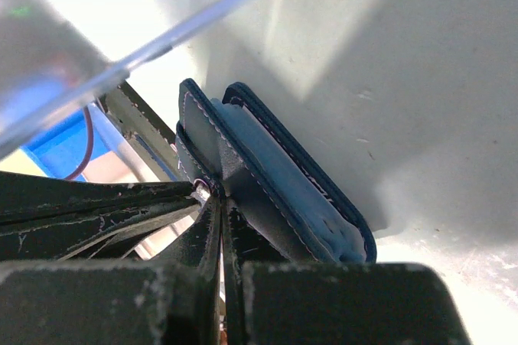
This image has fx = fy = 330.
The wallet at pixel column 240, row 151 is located 5 cm from the end effector's fingertips.
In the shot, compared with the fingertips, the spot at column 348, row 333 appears lower.
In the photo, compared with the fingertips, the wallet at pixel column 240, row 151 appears higher.
